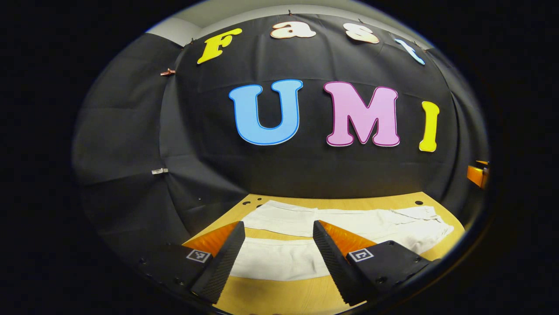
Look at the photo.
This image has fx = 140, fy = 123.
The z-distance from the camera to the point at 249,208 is 63.9 cm.
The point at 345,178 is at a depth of 58.0 cm.
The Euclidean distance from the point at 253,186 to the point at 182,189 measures 41.4 cm.
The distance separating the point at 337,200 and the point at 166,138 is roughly 97.7 cm.
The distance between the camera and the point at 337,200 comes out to 64.6 cm.
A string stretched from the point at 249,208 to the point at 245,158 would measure 27.5 cm.
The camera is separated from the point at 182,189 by 63.0 cm.
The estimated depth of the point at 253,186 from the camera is 72.8 cm.
